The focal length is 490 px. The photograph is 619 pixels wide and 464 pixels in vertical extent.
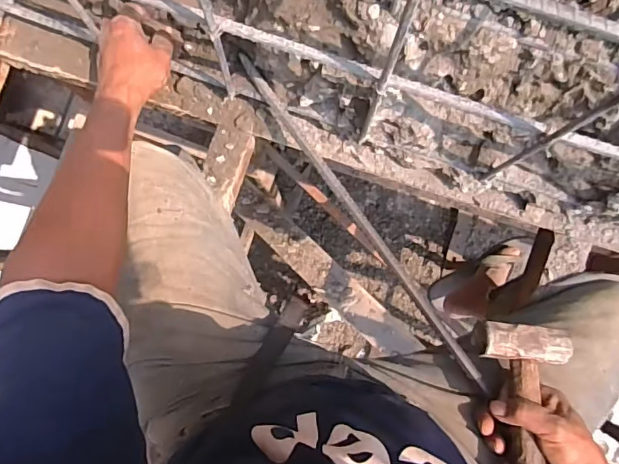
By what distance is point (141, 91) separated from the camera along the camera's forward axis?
50.8cm

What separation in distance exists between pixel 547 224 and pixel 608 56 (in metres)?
0.264

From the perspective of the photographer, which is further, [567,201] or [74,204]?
[567,201]

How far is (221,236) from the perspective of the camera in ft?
1.941

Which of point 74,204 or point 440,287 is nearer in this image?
point 74,204

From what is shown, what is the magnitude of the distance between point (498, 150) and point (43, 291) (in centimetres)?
48.0

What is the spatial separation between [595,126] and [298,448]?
0.425m

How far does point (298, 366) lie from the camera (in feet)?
1.744

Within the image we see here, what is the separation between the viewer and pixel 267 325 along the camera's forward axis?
0.561 meters

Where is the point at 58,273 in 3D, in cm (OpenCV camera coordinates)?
(-19.1, 3.2, 37.2)

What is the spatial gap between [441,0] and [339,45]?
106mm

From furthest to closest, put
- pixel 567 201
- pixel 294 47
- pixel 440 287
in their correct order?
pixel 440 287
pixel 567 201
pixel 294 47

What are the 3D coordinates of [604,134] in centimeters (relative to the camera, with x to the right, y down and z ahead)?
(29.7, -9.8, 49.2)

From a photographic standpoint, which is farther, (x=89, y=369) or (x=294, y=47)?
(x=294, y=47)

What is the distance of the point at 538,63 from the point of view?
0.458 metres

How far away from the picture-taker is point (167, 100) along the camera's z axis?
2.134 feet

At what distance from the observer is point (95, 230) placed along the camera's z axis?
0.406 meters

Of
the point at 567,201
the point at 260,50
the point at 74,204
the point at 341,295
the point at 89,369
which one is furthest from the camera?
the point at 341,295

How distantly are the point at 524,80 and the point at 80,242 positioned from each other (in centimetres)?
43.7

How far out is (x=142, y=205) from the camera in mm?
574

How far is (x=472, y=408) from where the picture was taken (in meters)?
0.536

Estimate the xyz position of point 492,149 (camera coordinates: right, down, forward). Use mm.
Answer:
(211, -95, 564)

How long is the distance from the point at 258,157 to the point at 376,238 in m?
1.248
